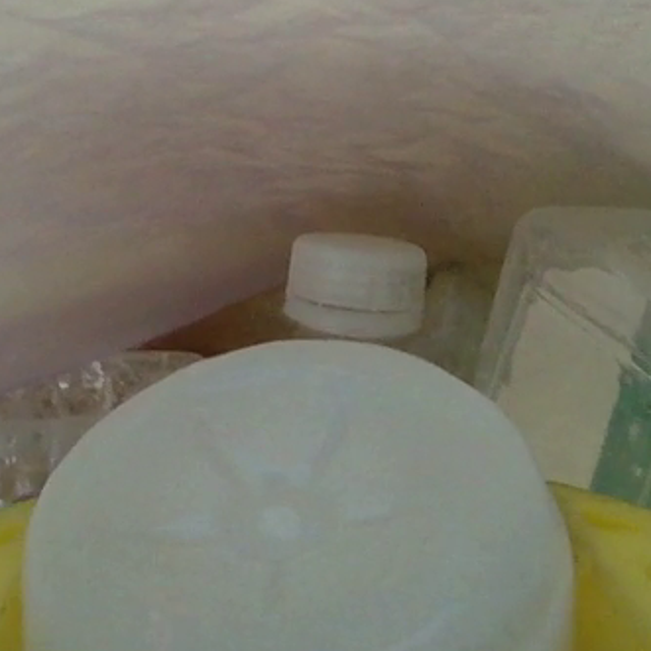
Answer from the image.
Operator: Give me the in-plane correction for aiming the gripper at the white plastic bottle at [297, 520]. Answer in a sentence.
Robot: Correction is 0.1 cm left and 1.7 cm up.
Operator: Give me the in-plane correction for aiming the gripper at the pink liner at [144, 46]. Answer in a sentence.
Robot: Correction is 1.8 cm left and 5.4 cm up.
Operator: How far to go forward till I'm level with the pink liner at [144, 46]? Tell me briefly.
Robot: Close to 1.8 cm.
